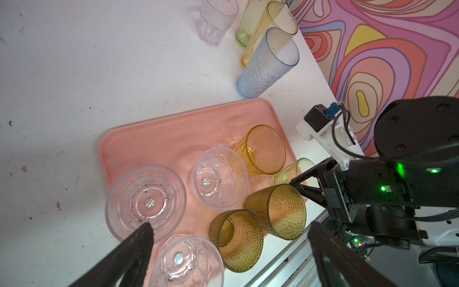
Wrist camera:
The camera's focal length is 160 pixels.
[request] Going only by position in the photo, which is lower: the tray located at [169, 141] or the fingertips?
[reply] The fingertips
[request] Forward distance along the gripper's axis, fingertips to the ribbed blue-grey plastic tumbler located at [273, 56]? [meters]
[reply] Approx. 0.262 m
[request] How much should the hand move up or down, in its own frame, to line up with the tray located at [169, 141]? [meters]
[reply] 0.049 m down
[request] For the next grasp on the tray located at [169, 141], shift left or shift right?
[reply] Left
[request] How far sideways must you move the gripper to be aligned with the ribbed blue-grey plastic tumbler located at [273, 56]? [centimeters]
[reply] 7.8 cm right
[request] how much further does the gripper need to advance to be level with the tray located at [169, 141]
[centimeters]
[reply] Approx. 20.4 cm
